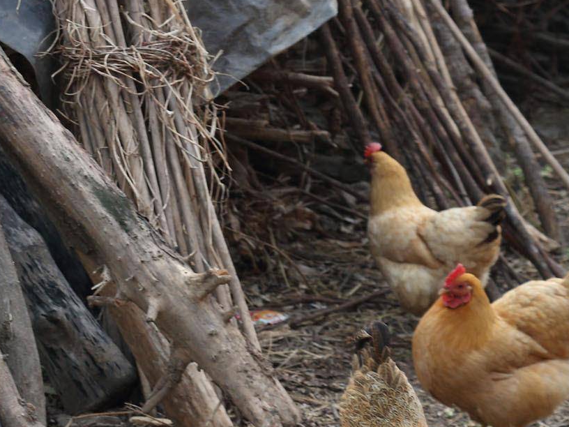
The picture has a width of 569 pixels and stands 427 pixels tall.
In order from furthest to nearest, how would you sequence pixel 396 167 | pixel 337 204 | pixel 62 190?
pixel 337 204 > pixel 396 167 > pixel 62 190

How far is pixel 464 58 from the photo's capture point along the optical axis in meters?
5.97

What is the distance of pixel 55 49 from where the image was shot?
408cm

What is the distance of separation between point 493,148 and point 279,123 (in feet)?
3.82

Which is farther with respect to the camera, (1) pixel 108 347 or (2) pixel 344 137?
(2) pixel 344 137

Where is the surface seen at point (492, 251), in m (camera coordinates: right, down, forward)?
(0.86, 0.15, 5.02)

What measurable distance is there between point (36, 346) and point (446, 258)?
6.43 feet

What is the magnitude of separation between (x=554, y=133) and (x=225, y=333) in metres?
5.30

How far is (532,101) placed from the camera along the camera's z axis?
8.88 metres

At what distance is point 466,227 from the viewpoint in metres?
4.98

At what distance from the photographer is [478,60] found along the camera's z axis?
5.98 m

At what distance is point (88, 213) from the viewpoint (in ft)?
11.9

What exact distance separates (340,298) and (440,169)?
0.80 meters

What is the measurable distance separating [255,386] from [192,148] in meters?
0.96

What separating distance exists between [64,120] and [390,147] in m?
2.01

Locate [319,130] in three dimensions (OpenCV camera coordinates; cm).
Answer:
(18, -43, 597)

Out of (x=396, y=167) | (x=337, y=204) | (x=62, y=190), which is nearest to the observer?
(x=62, y=190)

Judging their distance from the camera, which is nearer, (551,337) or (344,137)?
(551,337)

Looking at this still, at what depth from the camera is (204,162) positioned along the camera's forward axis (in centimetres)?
434

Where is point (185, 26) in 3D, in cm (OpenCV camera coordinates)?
(-37, -70, 423)

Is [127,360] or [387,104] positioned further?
[387,104]

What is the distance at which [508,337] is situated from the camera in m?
4.09

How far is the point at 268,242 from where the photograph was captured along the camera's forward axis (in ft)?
19.1
